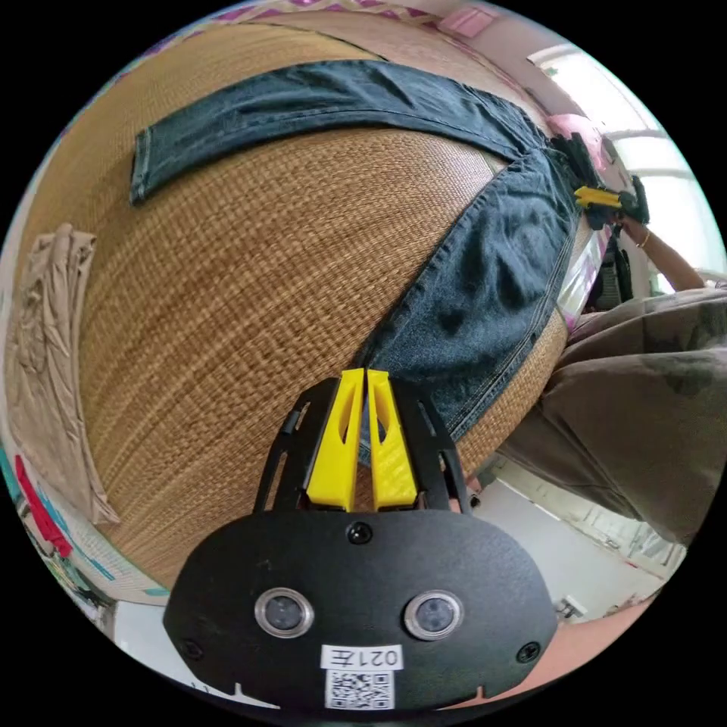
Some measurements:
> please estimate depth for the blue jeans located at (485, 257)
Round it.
25cm
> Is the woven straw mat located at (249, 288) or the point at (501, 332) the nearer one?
the woven straw mat located at (249, 288)
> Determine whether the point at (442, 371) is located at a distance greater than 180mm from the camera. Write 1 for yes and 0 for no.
1
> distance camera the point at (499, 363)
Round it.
28cm
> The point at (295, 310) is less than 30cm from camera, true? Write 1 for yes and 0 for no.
1
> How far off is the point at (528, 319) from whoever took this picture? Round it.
29cm
